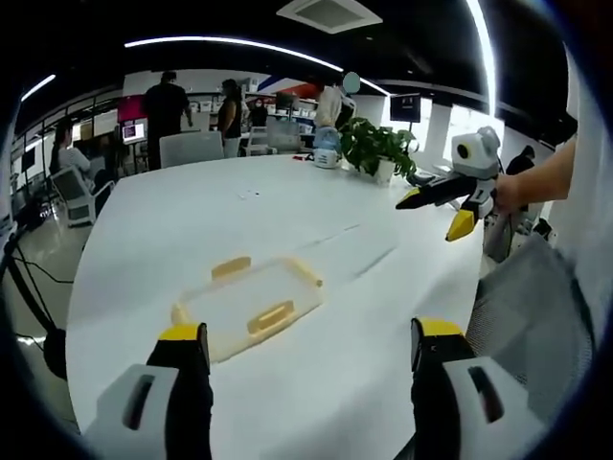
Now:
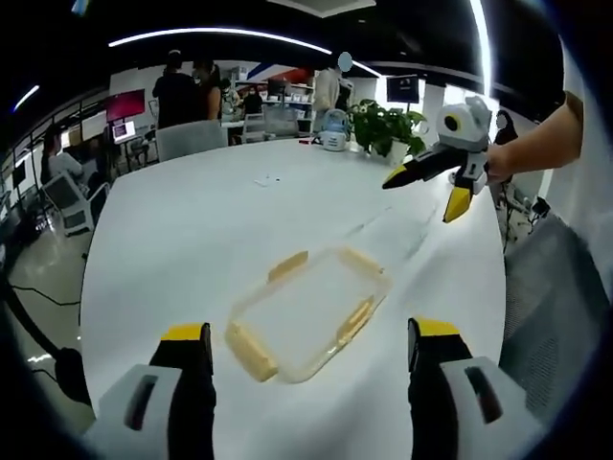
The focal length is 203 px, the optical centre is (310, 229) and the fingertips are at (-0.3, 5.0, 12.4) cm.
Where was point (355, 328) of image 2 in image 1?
[272, 328]
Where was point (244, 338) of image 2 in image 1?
[184, 319]
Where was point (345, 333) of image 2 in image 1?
[258, 330]
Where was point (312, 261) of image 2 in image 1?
[258, 266]
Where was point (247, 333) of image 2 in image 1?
[186, 315]
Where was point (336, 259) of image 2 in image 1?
[283, 267]
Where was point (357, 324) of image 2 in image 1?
[274, 324]
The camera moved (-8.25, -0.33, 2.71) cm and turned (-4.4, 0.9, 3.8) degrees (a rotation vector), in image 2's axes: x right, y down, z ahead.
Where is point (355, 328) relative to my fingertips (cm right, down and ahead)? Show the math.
Same point in image 1: (272, 328)
Lens distortion: too large to triangulate
Estimated depth ≈ 17.7 cm
Right of the camera ≈ 4.4 cm
Down from the camera ≈ 9.5 cm
Offset = (right, down, depth) − fingertips = (4.4, 9.5, 17.7) − (-0.3, 5.0, 12.4) = (4.7, 4.5, 5.3) cm
If I closed now, would that point be between the fingertips? no
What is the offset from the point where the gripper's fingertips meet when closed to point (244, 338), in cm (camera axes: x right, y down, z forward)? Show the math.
Same point in image 1: (184, 319)
Lens distortion: too large to triangulate
Estimated depth ≈ 15.7 cm
Right of the camera ≈ -5.9 cm
Down from the camera ≈ 9.8 cm
Offset = (right, down, depth) − fingertips = (-5.9, 9.8, 15.7) − (-0.3, 5.0, 12.4) = (-5.6, 4.8, 3.3) cm
If I closed now, would that point be between the fingertips? no
